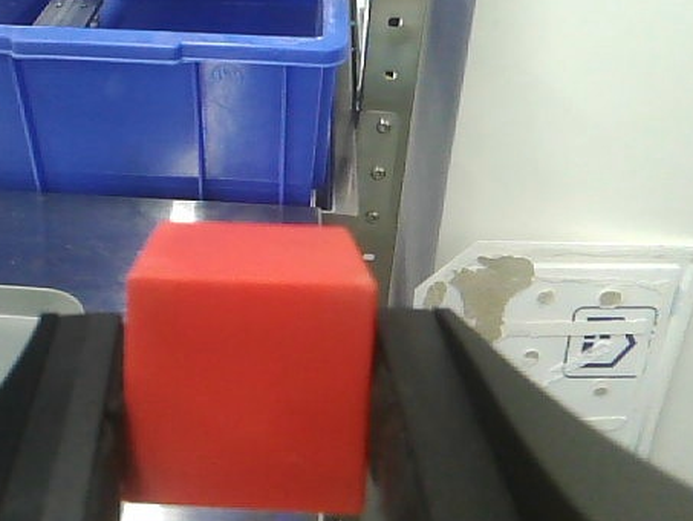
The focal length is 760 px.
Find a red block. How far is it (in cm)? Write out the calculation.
Pixel: (250, 316)
Opposite edges: (124, 358), (370, 371)
Size in the image = sqrt((370 - 124)^2 + (371 - 358)^2) = 246 px
Real size: about 3.3 cm
Distance = focal length * real size / size in the image = 760 * 3.3 / 246 = 10.2 cm
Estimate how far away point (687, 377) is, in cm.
87.1
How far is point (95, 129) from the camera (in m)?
0.571
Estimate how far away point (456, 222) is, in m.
0.809
